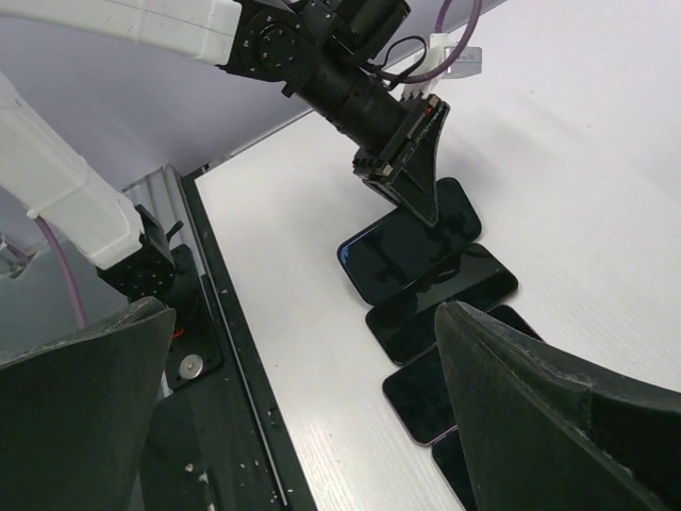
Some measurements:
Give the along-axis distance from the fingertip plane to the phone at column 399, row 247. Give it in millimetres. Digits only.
249
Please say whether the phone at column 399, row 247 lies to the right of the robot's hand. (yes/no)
Yes.
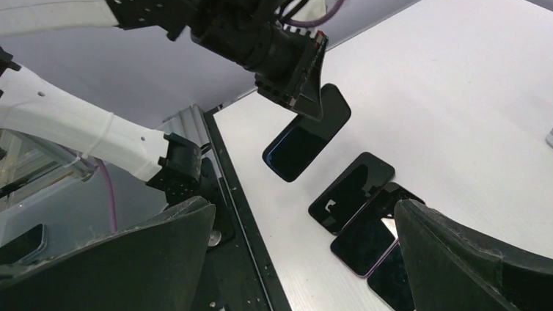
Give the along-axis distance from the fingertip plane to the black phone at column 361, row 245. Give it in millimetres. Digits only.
122
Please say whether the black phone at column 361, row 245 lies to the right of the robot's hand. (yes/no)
Yes.
